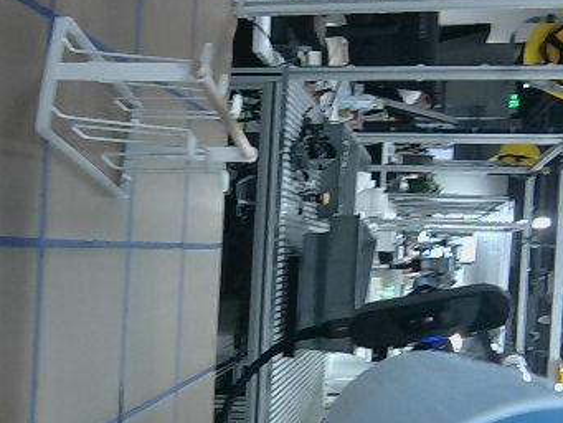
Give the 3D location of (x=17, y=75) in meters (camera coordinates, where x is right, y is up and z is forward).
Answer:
(-0.281, 0.144, 0.820)

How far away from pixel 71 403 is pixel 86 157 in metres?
0.31

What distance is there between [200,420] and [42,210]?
66.9cm

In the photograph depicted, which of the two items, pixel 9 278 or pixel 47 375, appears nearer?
pixel 9 278

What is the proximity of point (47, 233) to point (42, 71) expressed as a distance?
0.601 ft

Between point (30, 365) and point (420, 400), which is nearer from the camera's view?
point (420, 400)

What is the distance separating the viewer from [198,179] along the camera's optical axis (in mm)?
1365

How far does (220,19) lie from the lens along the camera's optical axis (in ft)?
4.74

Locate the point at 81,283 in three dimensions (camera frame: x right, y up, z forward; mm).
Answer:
(-255, -92, 967)

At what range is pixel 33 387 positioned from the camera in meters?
0.87

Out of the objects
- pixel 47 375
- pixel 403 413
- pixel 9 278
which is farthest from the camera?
pixel 47 375

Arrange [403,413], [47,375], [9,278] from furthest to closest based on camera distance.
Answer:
[47,375] > [9,278] > [403,413]

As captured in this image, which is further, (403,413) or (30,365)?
(30,365)

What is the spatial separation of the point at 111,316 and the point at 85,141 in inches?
9.84

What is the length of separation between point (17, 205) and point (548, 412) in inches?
28.80

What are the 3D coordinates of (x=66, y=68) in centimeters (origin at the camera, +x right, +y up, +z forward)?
(-24.2, 16.0, 87.0)

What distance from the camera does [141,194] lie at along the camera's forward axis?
3.697 feet

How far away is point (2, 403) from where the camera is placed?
81.0 centimetres

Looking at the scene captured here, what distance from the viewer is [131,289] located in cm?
110.6

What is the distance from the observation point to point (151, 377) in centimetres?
118.6

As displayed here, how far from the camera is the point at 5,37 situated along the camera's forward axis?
0.80 metres

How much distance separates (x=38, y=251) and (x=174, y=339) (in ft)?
1.45

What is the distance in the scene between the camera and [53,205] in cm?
90.0
